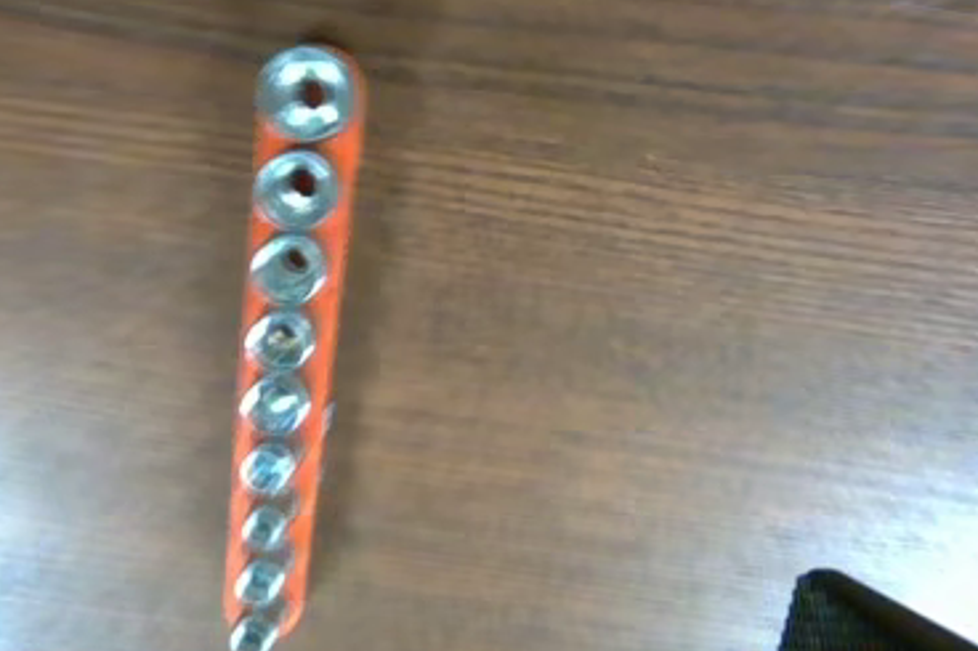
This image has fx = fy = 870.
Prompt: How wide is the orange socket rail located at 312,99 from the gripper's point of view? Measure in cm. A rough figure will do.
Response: 2 centimeters.

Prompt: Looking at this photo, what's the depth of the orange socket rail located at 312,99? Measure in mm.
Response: 150 millimeters.

